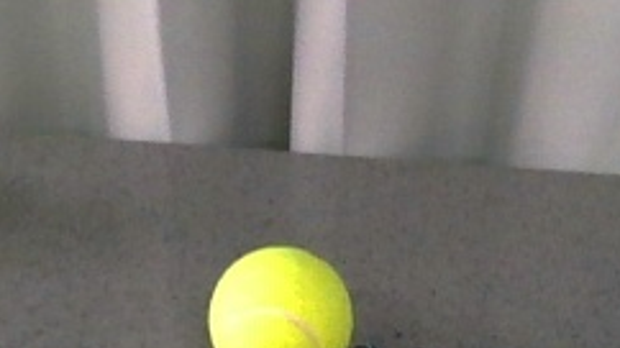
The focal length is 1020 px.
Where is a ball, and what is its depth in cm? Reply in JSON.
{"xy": [280, 308], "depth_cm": 45.5}
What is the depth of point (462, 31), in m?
0.666
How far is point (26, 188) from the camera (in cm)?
63.4
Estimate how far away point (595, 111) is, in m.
0.657
